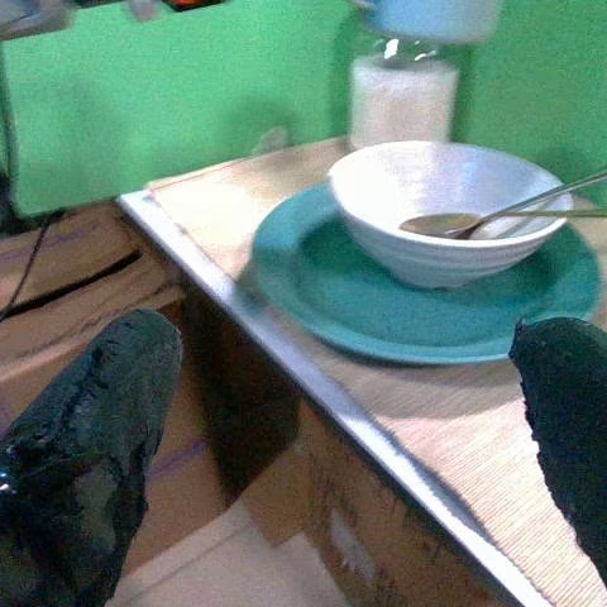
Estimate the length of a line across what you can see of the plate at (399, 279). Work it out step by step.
True size ~ 20.5 cm
Endpoints: (254, 255), (593, 313)
Size in pixels = sqrt((593 - 254)**2 + (313 - 255)**2) = 344 px
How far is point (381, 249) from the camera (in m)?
0.293
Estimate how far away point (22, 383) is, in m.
0.572
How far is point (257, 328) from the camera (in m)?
0.332
